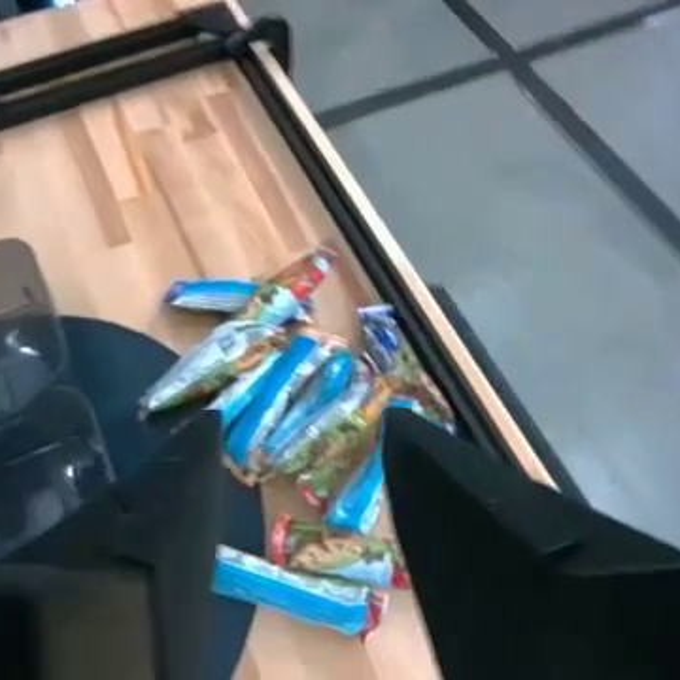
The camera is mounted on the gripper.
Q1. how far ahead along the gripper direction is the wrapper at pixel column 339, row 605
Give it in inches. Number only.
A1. 8.9

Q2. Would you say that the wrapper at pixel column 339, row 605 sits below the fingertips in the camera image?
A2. yes

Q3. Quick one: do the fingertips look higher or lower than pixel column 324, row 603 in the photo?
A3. higher

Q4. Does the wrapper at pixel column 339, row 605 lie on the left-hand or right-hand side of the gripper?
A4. right

